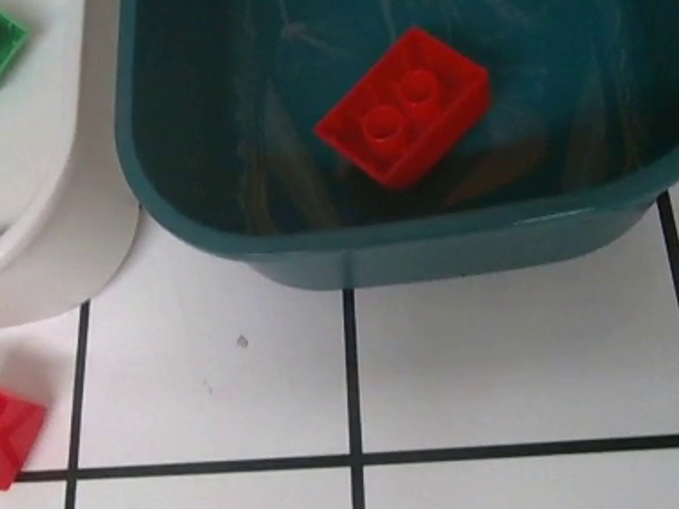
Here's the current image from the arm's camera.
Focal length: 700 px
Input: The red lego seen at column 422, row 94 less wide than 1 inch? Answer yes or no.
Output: no
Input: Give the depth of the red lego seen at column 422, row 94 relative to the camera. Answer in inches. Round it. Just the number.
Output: 9
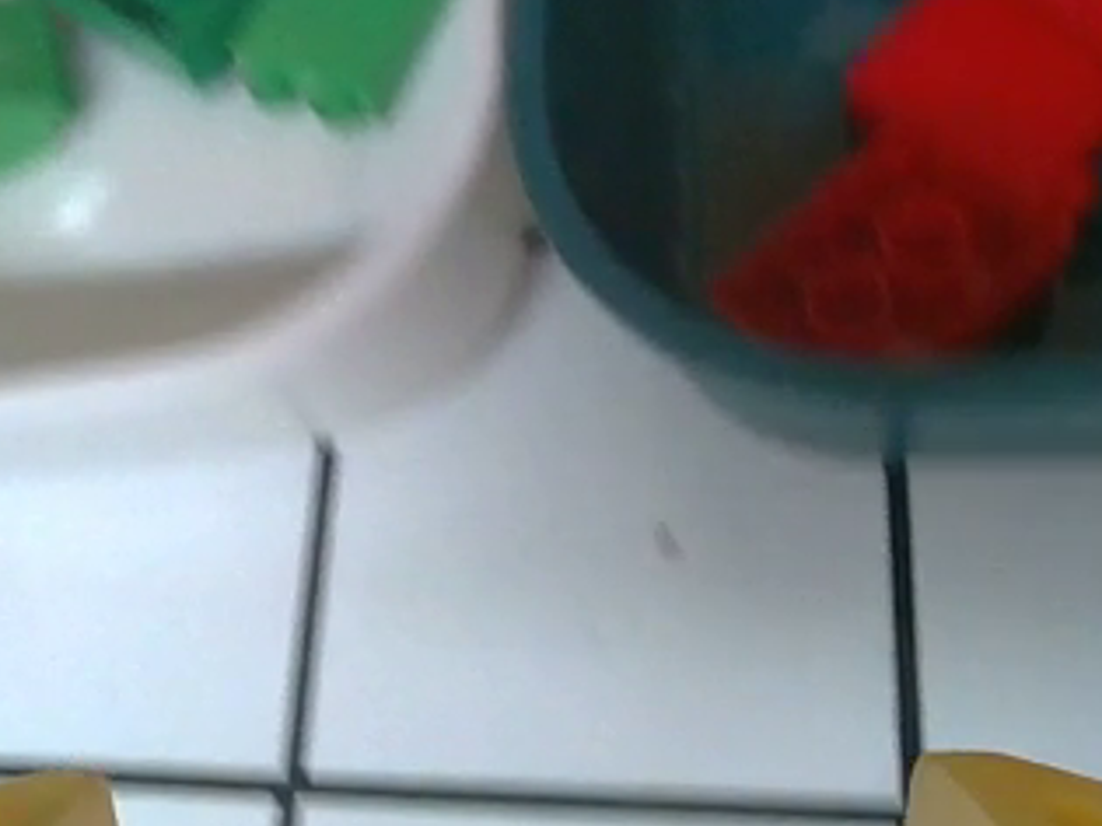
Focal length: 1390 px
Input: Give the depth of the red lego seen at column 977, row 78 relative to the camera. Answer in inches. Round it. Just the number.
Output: 9
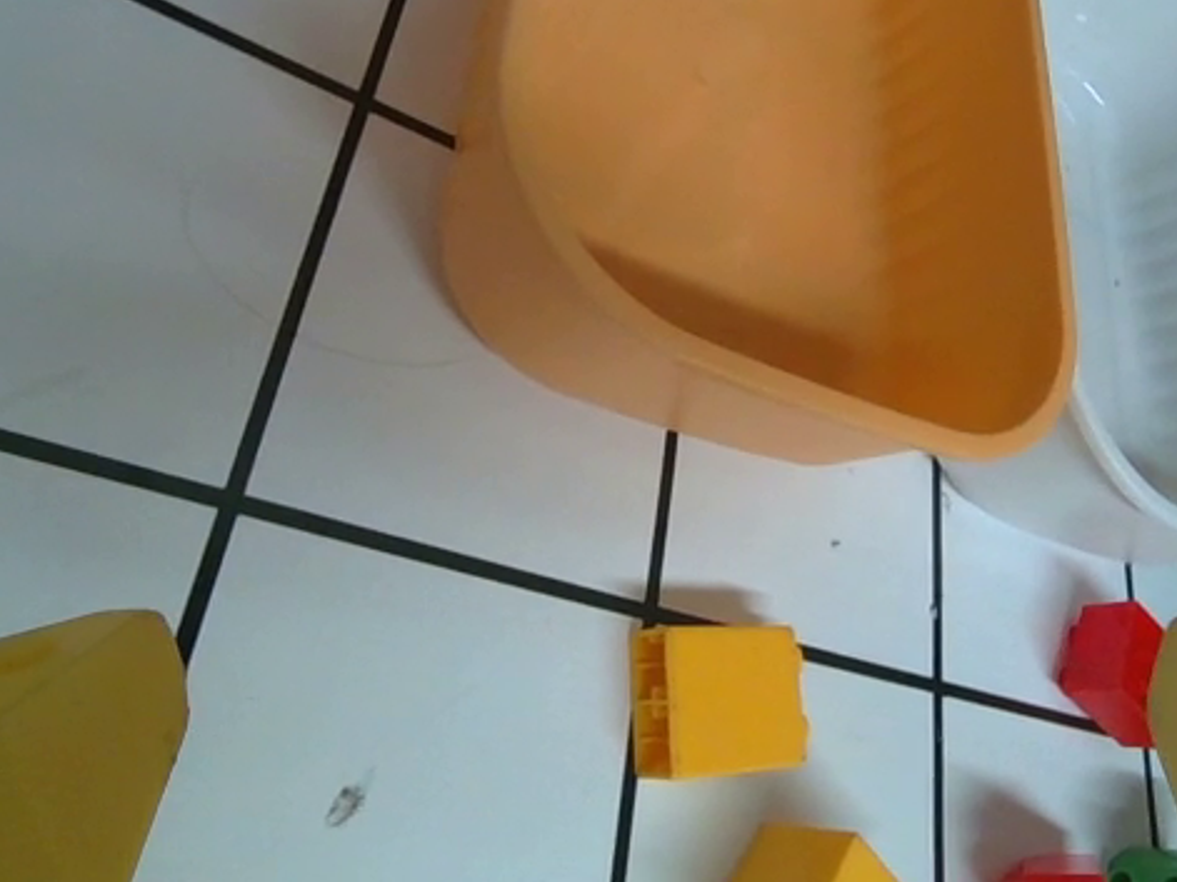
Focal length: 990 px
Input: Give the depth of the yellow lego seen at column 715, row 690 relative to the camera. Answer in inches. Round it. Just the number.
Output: 9
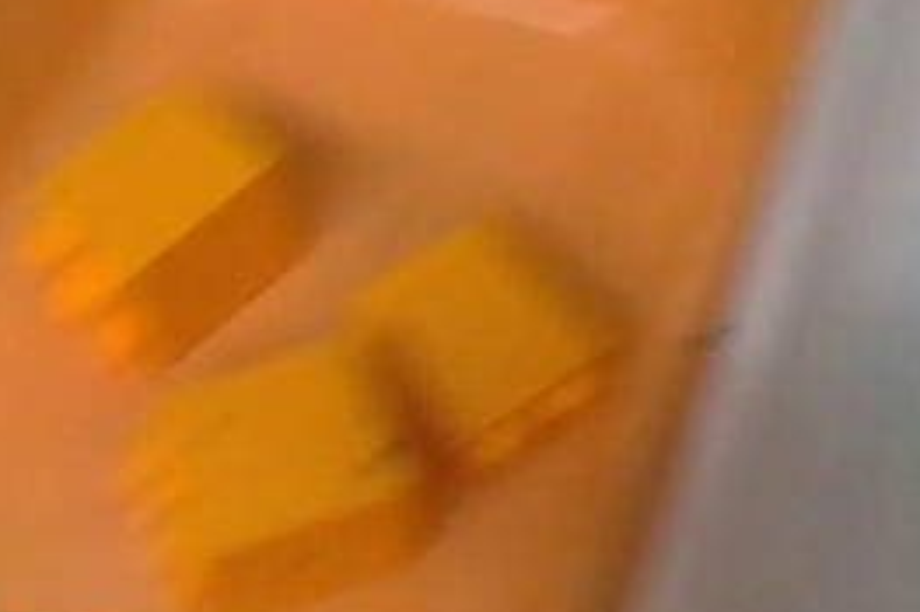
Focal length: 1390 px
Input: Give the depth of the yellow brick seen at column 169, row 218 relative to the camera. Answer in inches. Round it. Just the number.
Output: 10
